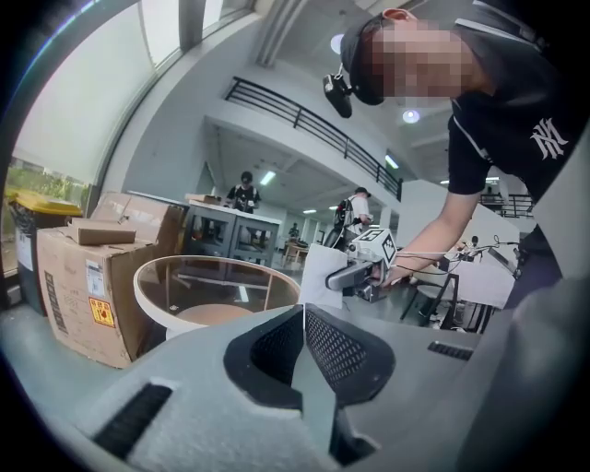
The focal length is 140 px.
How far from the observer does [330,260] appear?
0.773ft

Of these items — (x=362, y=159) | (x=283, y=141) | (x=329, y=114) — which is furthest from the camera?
(x=362, y=159)

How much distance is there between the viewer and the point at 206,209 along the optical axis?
990 mm

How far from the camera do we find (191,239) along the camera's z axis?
0.972 meters

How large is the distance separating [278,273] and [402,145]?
248.63 inches

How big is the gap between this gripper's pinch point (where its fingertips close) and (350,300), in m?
1.911

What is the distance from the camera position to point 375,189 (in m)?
3.532

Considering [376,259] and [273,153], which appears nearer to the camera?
[376,259]

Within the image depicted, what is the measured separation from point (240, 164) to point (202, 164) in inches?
57.94

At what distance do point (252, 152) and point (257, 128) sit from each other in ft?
4.027

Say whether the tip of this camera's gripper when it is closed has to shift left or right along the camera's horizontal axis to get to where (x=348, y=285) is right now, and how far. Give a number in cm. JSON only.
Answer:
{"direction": "right", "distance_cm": 7.6}

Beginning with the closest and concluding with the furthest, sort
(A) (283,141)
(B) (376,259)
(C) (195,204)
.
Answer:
(B) (376,259) → (C) (195,204) → (A) (283,141)

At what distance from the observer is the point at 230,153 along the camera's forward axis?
3331 mm

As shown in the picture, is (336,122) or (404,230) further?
(404,230)

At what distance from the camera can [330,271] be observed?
237mm

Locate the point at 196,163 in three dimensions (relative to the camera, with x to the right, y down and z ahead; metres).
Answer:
(-2.134, -1.472, 2.251)

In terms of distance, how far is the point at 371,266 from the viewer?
10.59 inches

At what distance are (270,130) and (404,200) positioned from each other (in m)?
4.632

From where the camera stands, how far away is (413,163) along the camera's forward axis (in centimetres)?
439.7

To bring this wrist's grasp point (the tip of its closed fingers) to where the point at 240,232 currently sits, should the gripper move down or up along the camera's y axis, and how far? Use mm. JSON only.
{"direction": "up", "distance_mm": 77}

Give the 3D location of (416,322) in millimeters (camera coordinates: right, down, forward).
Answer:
(1287, 975, 1130)

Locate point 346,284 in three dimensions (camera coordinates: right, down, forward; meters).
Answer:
(0.080, 0.088, 0.233)

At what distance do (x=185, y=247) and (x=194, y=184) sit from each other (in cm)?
246.0

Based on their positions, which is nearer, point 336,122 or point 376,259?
point 376,259

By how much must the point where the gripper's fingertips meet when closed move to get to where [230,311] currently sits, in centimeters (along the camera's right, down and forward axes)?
(-38.7, 35.6, 53.7)

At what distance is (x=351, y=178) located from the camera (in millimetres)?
3119

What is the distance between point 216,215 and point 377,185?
4019 mm
